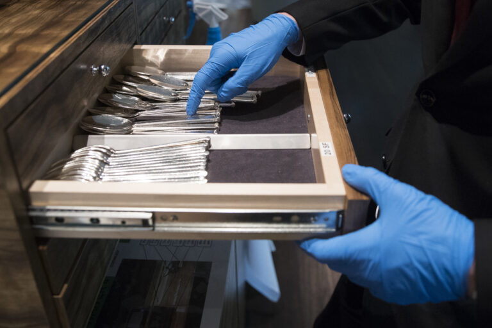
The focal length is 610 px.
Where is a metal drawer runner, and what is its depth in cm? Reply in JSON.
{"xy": [183, 224], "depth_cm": 70.0}
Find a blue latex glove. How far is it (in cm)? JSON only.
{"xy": [401, 244], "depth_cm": 68.3}
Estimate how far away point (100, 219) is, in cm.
68.9
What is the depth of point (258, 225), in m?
0.697
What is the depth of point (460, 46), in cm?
76.1
